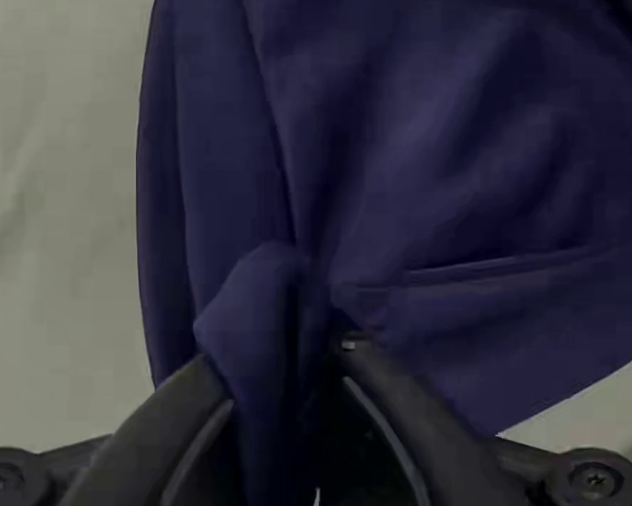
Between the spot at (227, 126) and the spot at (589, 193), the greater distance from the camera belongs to the spot at (589, 193).
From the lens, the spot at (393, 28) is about 209 mm away.
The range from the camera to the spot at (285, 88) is 185 mm.
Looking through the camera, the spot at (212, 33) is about 190 mm away.
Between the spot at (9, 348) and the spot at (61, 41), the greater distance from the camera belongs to the spot at (61, 41).
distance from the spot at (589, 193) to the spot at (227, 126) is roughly 205 mm
